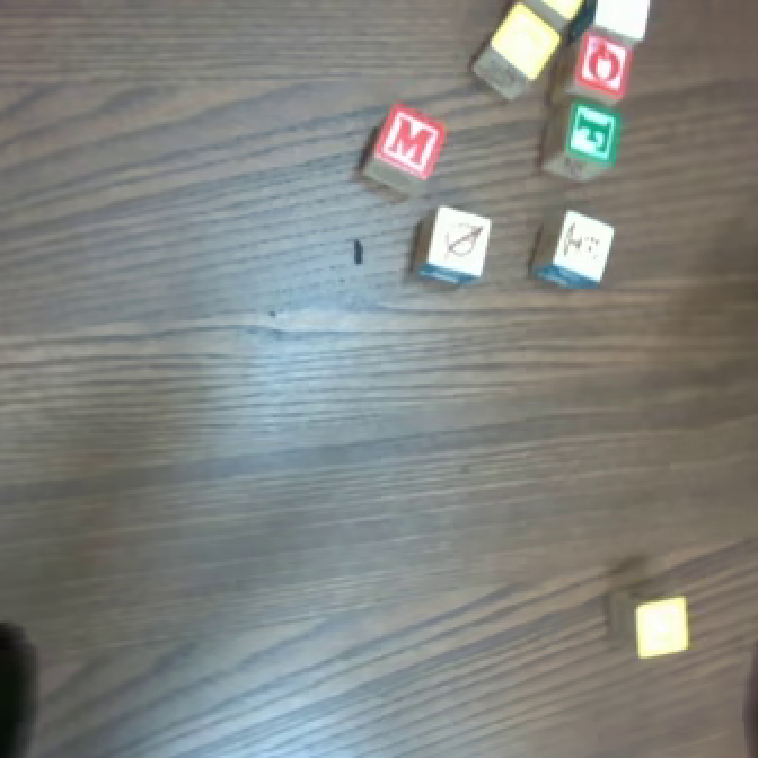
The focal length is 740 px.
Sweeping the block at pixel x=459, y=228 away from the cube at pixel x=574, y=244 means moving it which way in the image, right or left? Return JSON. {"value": "left"}
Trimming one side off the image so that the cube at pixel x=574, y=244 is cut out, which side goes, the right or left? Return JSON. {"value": "right"}
